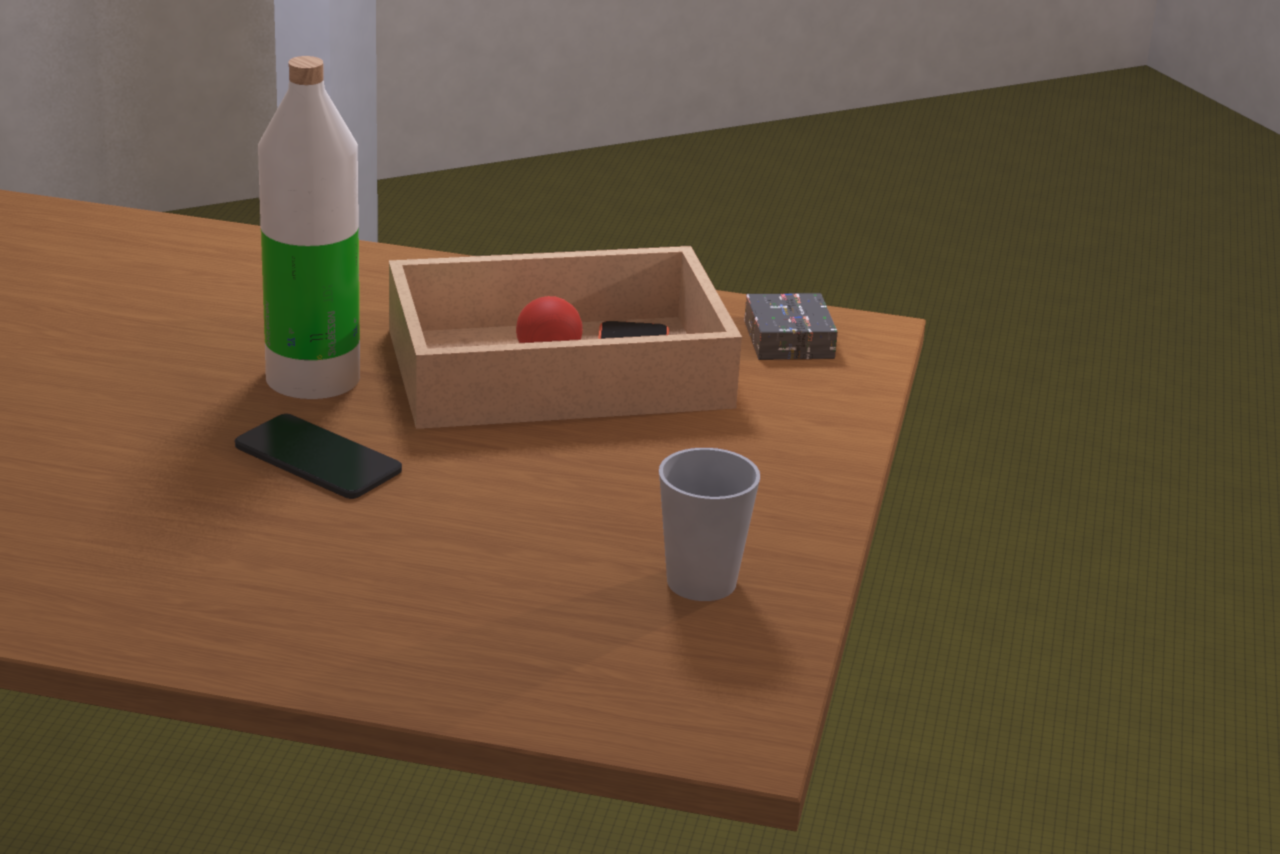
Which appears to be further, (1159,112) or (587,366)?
(1159,112)

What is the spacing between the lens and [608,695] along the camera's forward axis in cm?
172.3

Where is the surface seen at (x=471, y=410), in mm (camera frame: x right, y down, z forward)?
(-153, -15, 2071)

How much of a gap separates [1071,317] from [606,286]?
2.221 m

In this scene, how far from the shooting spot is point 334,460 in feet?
6.542

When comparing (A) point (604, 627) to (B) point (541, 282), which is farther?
(B) point (541, 282)

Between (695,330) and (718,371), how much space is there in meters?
0.122

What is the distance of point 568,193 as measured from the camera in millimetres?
4703

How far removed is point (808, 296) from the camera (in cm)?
227.9

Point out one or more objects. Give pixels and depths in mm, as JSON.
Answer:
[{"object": "bottle", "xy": [309, 241], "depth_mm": 2030}, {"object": "phone", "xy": [318, 455], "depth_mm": 2000}]

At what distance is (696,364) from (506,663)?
0.448m

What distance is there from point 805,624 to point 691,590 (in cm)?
9.6

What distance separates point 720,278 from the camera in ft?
14.370

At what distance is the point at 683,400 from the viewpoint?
2.114m

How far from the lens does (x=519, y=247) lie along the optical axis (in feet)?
14.629

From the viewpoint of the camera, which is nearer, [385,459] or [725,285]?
[385,459]

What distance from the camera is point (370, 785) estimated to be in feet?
9.753

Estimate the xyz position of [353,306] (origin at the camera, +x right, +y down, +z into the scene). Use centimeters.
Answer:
(-26.2, -11.0, 209.1)
